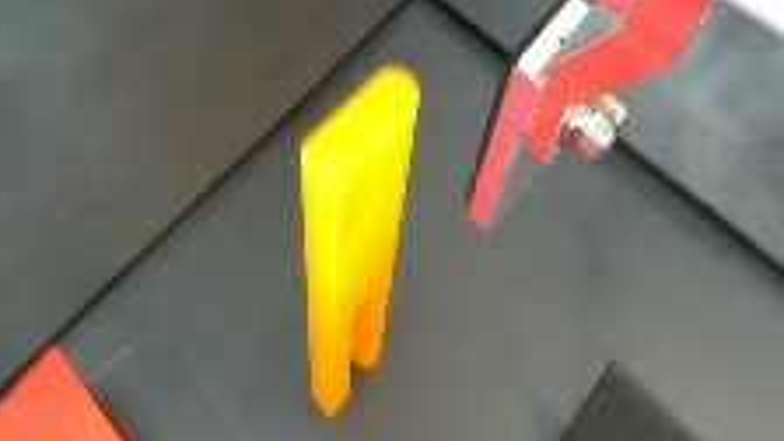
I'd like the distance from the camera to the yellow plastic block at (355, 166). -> 6.0 inches.
